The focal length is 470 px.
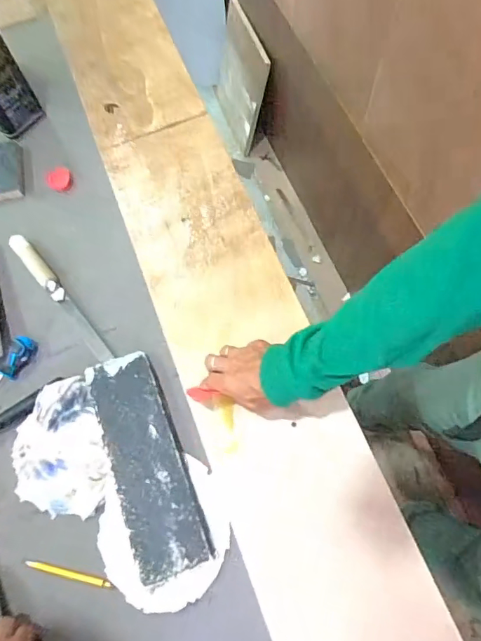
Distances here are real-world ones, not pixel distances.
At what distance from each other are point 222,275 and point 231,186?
16.0cm

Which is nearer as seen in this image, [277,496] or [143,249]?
[277,496]

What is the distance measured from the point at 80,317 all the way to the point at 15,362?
0.12 m

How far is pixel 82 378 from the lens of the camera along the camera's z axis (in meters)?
0.69

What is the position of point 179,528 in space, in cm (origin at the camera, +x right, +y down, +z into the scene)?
(-7.8, 26.5, 59.7)

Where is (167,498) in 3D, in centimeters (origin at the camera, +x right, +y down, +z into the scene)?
(-9.5, 23.2, 61.0)

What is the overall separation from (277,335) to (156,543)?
1.047 feet

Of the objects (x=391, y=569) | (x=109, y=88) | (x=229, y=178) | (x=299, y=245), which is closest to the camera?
(x=391, y=569)

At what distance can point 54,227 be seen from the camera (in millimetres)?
793

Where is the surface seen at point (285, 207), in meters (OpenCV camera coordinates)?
(0.147, -0.374, 1.545)

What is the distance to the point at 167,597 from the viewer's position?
0.59 metres

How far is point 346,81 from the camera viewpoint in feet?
3.50

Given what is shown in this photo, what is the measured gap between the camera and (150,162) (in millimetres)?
794

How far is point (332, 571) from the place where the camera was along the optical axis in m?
0.58

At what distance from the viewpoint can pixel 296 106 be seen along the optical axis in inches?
51.01

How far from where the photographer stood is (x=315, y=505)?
61.1 centimetres

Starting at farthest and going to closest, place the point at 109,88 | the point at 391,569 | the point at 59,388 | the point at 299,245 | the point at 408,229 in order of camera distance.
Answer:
the point at 299,245 → the point at 408,229 → the point at 109,88 → the point at 59,388 → the point at 391,569

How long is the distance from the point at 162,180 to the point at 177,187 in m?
0.03

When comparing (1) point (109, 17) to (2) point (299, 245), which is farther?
(2) point (299, 245)

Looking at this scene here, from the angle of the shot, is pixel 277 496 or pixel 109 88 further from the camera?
pixel 109 88

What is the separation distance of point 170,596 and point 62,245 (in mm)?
551

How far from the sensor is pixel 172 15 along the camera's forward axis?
1400mm

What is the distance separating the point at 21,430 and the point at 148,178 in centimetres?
44.1
